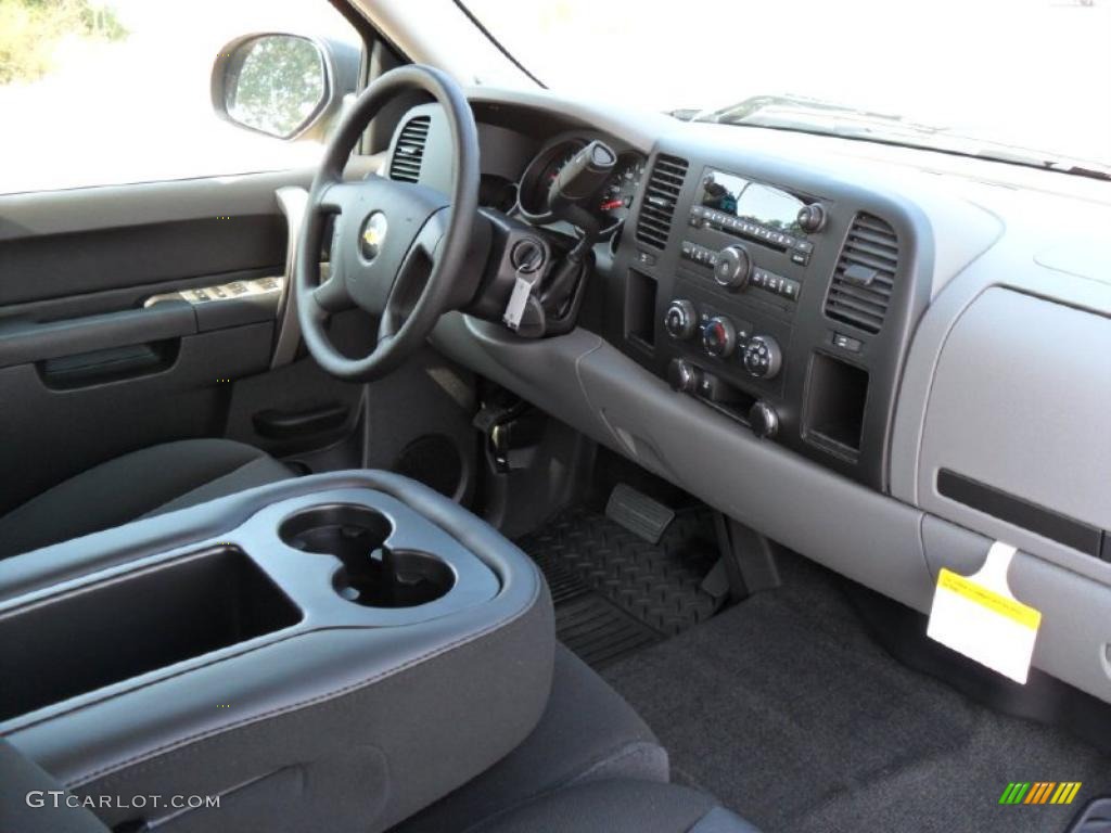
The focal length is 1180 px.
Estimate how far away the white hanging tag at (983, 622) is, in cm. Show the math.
Opposite edges: (999, 541), (1000, 676)
Real size ≈ 17.6 cm
Apparent size = √((1000 - 999)² + (676 - 541)²) = 135 px
Distance = focal length × real size / apparent size = 1180 × 17.6 / 135 = 153.8 cm
